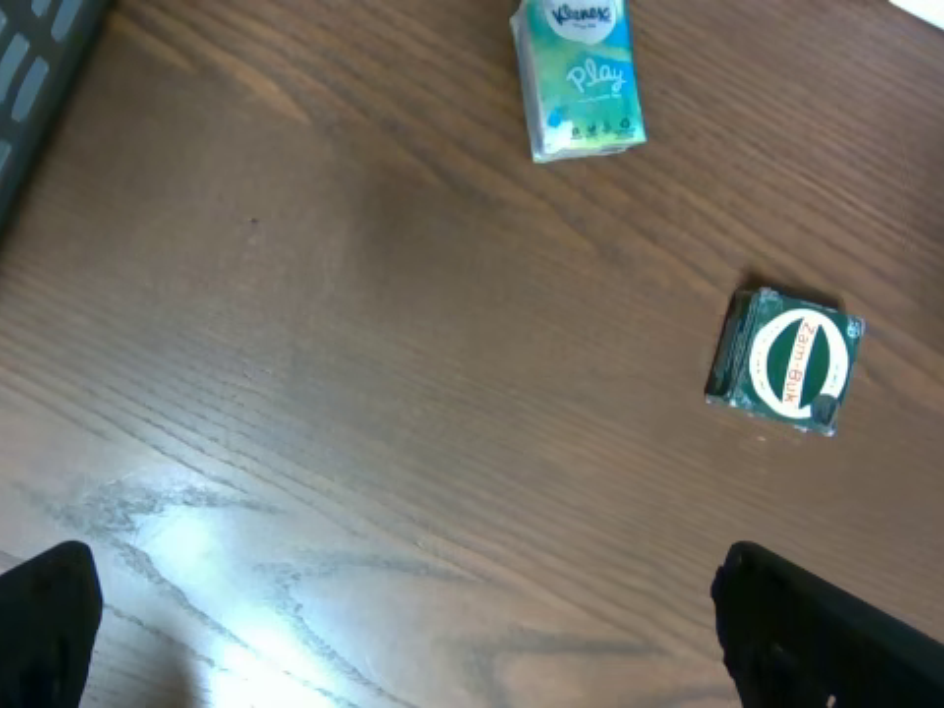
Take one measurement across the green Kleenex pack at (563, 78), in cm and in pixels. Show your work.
True size ≈ 5.3 cm
Edges: (522, 84), (635, 68)
Size in the image = √((635 - 522)² + (84 - 68)²) = 114 px
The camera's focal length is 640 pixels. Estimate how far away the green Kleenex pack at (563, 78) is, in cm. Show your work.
Distance from the camera = focal length × true size / size in the image = 640 × 5.3 / 114 = 29.8 cm
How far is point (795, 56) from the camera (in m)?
0.345
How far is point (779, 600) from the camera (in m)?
0.080
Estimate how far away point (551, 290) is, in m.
0.333
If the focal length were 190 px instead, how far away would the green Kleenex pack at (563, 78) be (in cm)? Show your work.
Distance from the camera = focal length × true size / size in the image = 190 × 5.3 / 114 = 8.8 cm
